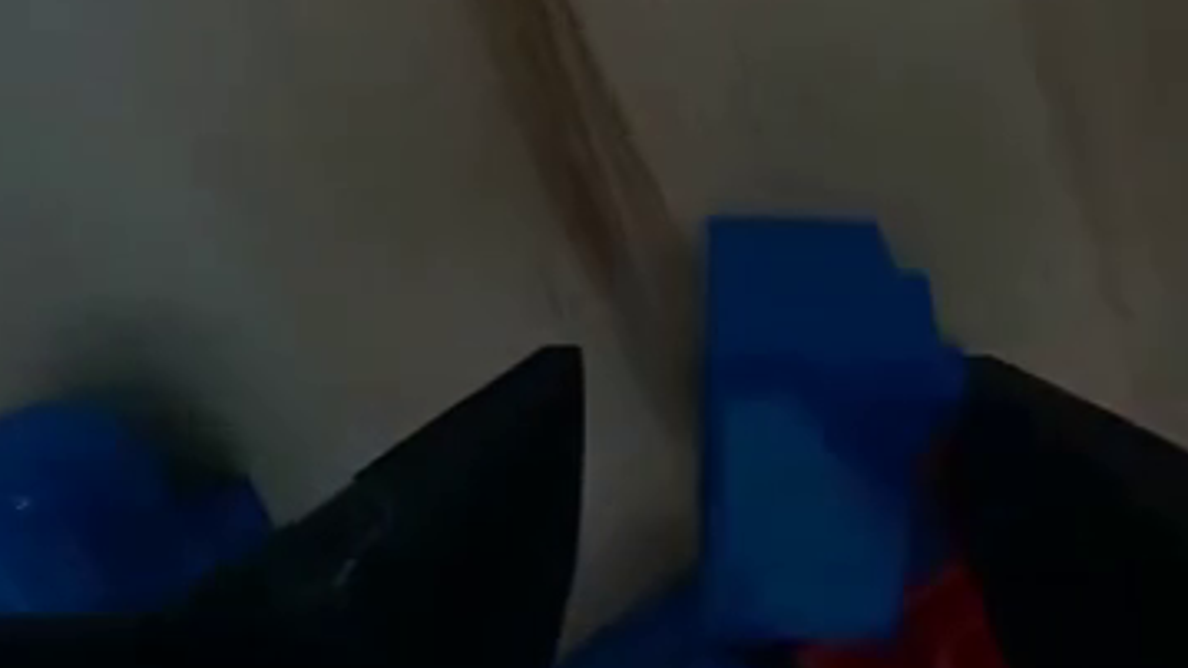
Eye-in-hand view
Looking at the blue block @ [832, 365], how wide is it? Something like 2.2 cm.
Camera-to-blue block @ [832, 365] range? Around 10.1 cm.
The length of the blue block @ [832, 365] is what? It's about 4.2 cm long.
